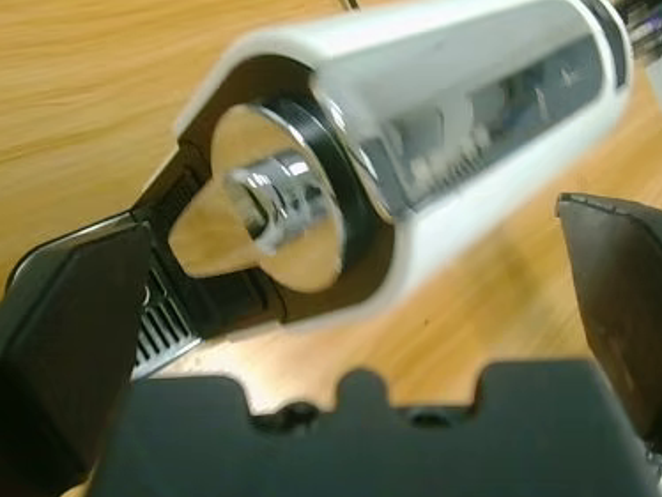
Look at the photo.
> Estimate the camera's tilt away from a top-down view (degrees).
38 deg
